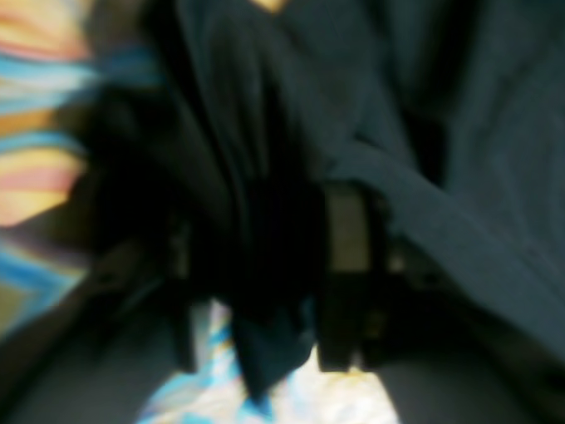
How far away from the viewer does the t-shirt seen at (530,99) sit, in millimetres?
184 millimetres
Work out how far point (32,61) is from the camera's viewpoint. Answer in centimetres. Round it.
10 centimetres
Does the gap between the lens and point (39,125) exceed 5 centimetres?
Yes
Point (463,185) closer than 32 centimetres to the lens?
Yes
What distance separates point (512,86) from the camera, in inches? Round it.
7 inches
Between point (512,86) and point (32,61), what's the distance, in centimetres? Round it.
16 centimetres
